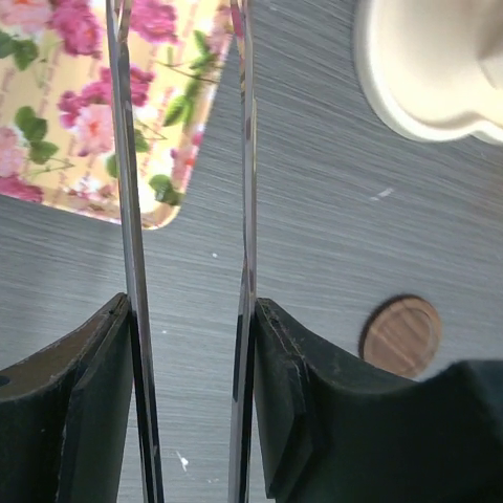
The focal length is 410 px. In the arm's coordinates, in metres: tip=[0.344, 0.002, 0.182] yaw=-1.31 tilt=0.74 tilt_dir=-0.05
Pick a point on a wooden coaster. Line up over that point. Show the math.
Wooden coaster: pixel (402, 334)
Where the gripper would land: (138, 242)
Gap right in the picture ≈ 0.251 m
Gap up in the picture ≈ -0.100 m
Picture right, in the arm's axes = (cos(yaw), sin(yaw)) = (cos(-1.31), sin(-1.31)) = (0.258, -0.966)
Picture up, in the arm's axes = (-sin(yaw), cos(yaw)) = (0.966, 0.258)
Move = gap right × picture right + gap up × picture up = 0.251 × (0.258, -0.966) + (-0.100) × (0.966, 0.258) = (-0.032, -0.268) m
New position = tip + move = (0.344, 0.002) + (-0.032, -0.268) = (0.312, -0.266) m
Distance to move = √((-0.032)² + (-0.268)²) = 0.270 m
Lined up to begin with (within 0.02 m)? 0.270 ≥ 0.02, so no
